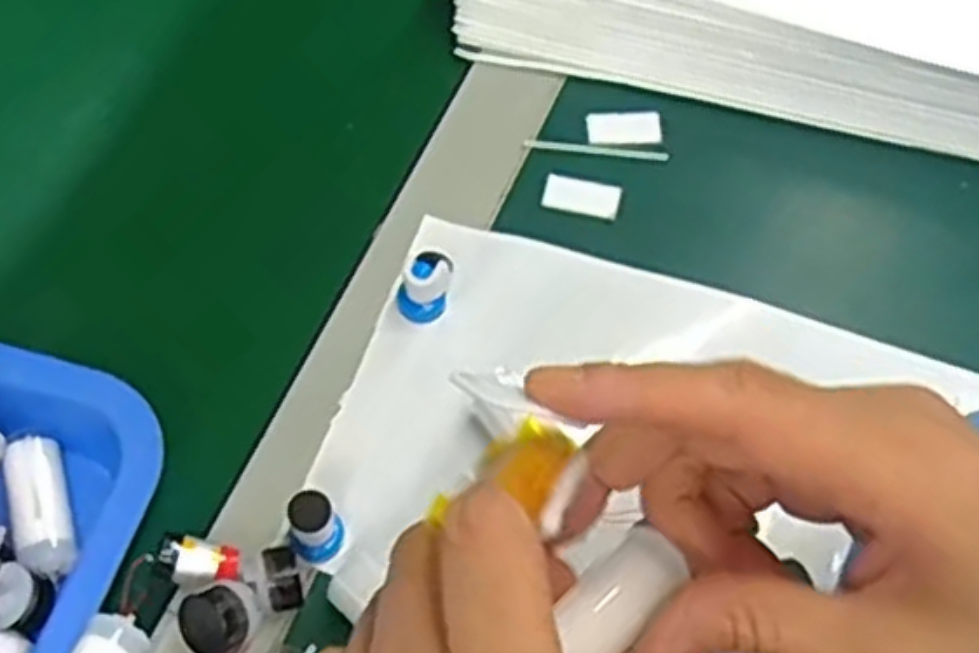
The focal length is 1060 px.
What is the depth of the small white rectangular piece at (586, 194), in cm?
43.6
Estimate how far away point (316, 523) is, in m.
0.35
